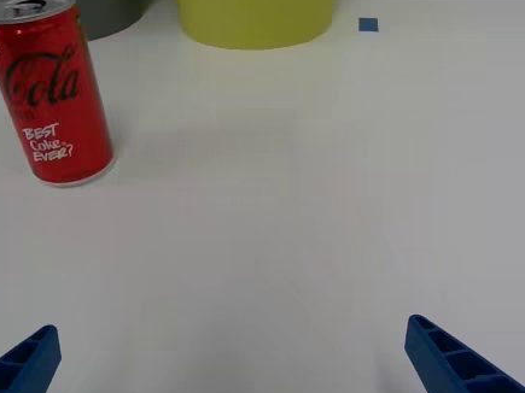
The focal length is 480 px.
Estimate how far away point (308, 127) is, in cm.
32.9
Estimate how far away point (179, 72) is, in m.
0.408
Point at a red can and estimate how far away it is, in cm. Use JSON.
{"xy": [45, 86], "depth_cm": 24.2}
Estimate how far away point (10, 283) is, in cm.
22.9
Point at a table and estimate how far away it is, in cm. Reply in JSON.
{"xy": [261, 294], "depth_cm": 21.8}
